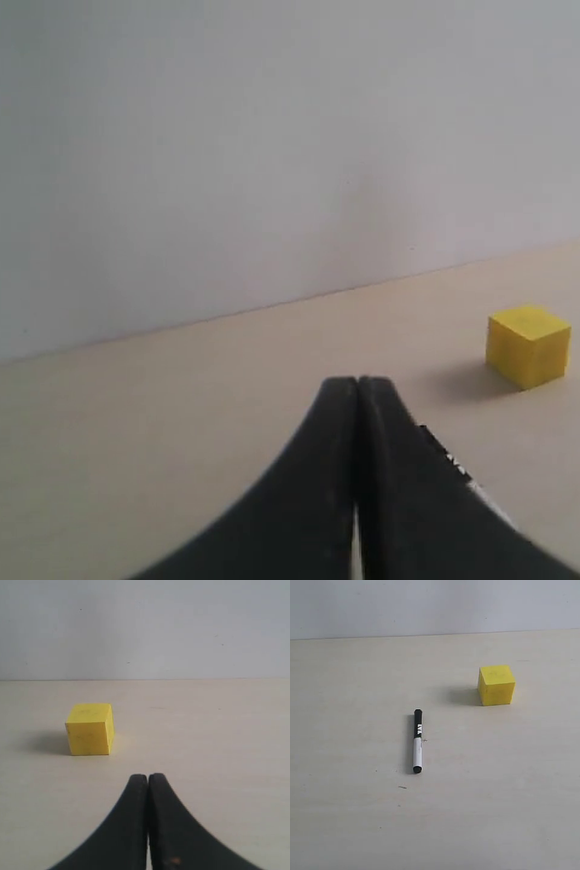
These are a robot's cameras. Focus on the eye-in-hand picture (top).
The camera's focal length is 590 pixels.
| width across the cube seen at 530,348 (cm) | 8.5 |
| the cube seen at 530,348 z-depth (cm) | 60.2 |
